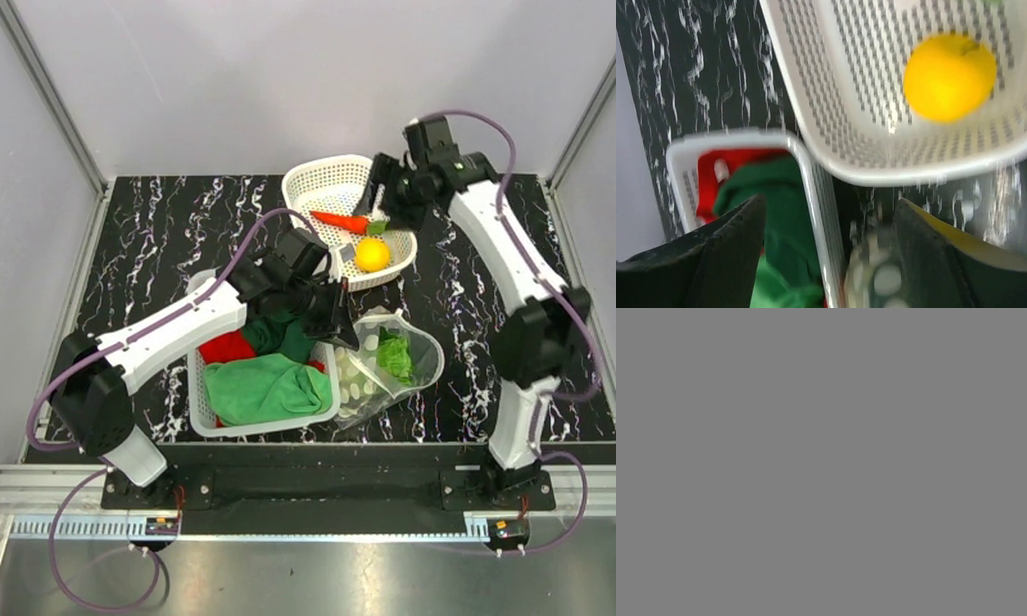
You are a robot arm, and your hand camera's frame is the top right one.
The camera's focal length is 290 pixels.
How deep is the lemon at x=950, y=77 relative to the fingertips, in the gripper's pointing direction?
12.6 centimeters
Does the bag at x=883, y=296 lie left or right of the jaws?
right
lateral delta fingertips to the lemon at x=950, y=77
10.1 centimeters to the right
